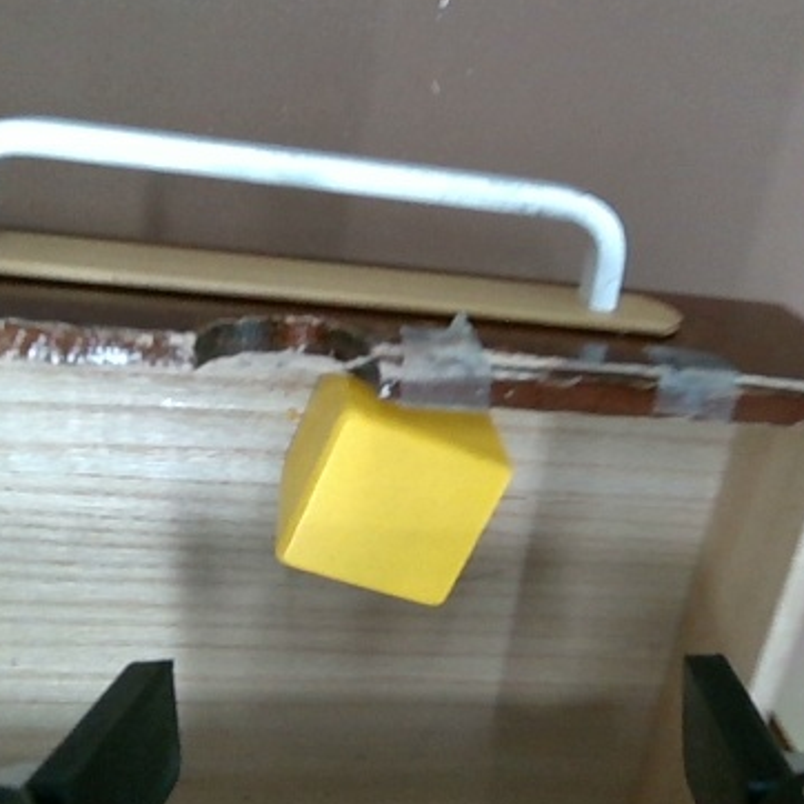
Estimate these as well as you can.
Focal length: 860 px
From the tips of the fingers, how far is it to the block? About 5.7 cm from the block.
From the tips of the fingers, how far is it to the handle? About 14.5 cm from the handle.
